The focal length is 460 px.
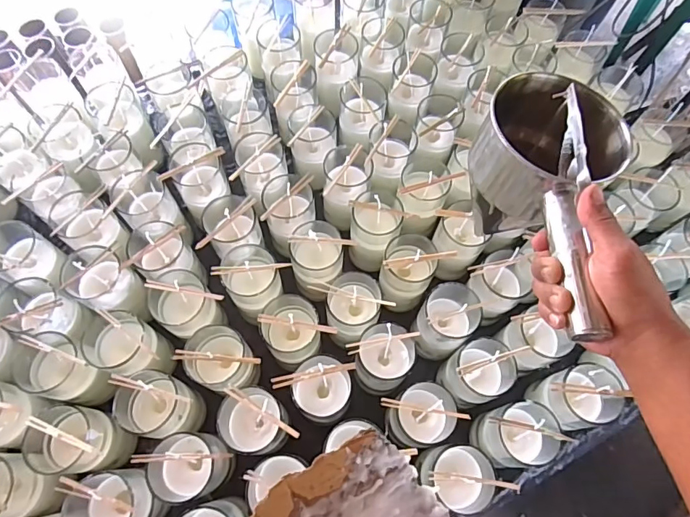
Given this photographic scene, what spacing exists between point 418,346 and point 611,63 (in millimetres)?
1544

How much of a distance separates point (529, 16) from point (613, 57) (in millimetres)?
1163

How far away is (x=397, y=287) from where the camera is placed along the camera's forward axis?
0.588m

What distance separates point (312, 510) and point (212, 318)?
285mm

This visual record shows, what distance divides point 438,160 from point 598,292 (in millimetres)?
369

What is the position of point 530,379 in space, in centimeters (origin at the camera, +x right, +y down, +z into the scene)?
(24.8, 16.1, 61.7)

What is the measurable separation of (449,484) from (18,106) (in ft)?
2.490

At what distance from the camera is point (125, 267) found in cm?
54.7

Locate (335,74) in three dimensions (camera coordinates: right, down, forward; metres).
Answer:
(-0.016, -0.293, 0.732)

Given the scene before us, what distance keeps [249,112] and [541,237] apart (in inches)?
17.98

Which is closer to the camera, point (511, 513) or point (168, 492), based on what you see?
point (168, 492)

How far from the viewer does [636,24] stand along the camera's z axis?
4.939 ft

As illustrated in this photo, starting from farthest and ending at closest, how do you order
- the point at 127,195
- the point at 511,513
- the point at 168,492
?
1. the point at 511,513
2. the point at 127,195
3. the point at 168,492

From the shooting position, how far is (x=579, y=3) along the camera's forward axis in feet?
3.536

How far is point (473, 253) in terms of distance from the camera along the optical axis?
61.1cm

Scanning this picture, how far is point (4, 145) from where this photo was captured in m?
0.664

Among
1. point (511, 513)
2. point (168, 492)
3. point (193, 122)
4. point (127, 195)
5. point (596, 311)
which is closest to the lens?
point (596, 311)

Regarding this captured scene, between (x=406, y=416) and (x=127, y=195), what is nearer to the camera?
(x=406, y=416)

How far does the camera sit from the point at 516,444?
1.720 ft

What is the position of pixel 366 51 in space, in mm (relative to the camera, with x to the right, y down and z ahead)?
(33, -325, 721)

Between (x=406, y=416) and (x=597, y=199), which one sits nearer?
(x=597, y=199)

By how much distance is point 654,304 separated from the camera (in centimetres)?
32.2

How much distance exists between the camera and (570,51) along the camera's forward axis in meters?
0.701
